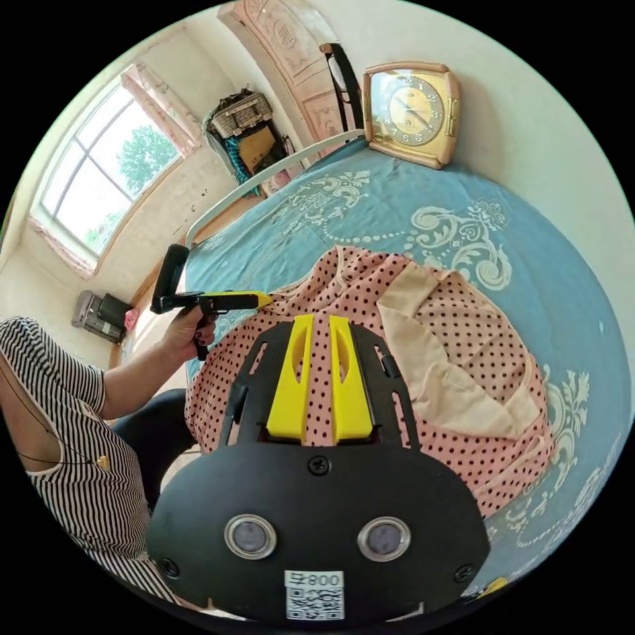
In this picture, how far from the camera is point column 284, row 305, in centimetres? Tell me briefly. From the lens, point column 284, row 305 is about 27.4 centimetres away.
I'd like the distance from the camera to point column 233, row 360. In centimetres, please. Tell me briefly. From the lens, point column 233, row 360 is about 27.3 centimetres away.
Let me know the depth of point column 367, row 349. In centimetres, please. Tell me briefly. Point column 367, row 349 lies at roughly 9.1 centimetres from the camera.
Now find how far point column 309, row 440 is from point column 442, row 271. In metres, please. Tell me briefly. The straight-line distance between point column 442, row 271 and point column 309, row 440 is 0.273 metres.
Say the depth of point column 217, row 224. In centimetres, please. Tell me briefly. Point column 217, row 224 has a depth from the camera of 173.7 centimetres.
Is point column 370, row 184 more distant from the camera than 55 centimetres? No
